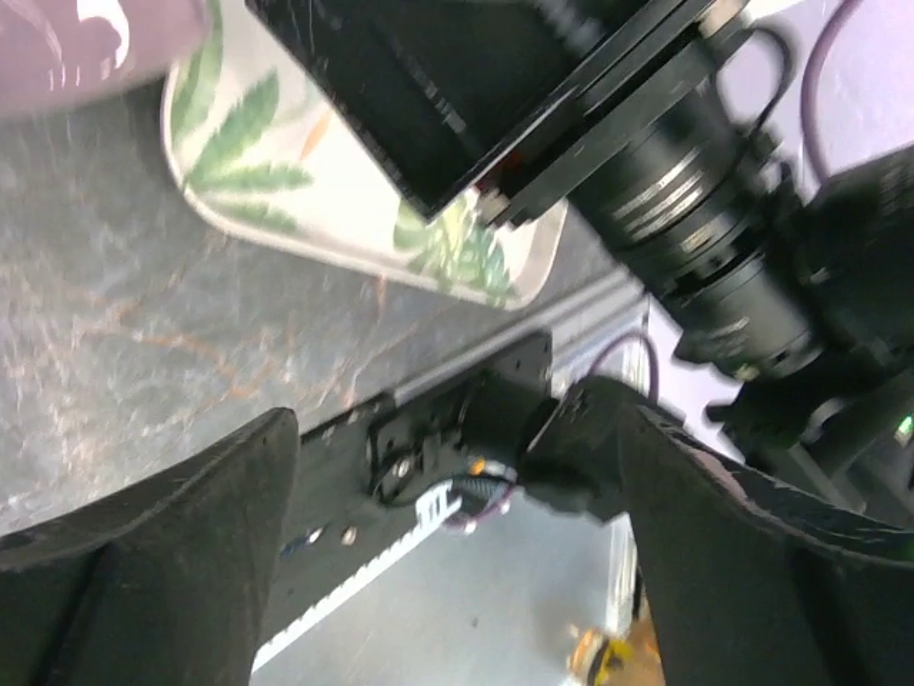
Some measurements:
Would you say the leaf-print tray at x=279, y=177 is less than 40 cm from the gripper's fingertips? yep
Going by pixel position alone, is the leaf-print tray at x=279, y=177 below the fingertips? nope
